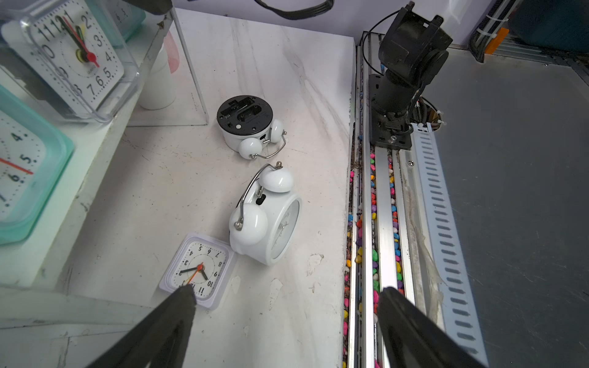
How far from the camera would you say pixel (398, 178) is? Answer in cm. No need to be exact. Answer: approx. 34 cm
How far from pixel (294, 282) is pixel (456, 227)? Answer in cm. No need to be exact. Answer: approx. 25 cm
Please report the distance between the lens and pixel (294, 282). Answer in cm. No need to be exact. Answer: approx. 25 cm
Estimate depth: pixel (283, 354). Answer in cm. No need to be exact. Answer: approx. 21 cm
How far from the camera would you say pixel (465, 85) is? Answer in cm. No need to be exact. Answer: approx. 48 cm
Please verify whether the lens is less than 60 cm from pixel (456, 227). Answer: yep
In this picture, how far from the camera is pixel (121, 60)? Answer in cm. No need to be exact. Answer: approx. 16 cm
